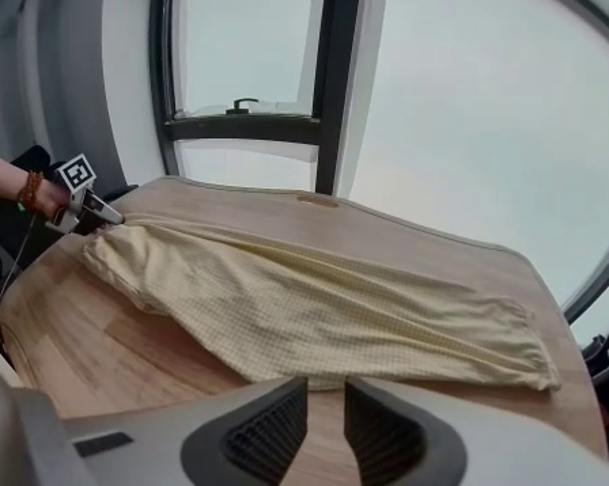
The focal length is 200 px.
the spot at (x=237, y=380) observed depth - 18.8 centimetres
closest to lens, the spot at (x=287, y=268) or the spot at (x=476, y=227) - the spot at (x=287, y=268)
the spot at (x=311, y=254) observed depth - 35.6 centimetres
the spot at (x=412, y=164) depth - 75.4 centimetres
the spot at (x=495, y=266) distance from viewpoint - 38.1 centimetres
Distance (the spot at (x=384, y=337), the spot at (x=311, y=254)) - 18.2 centimetres
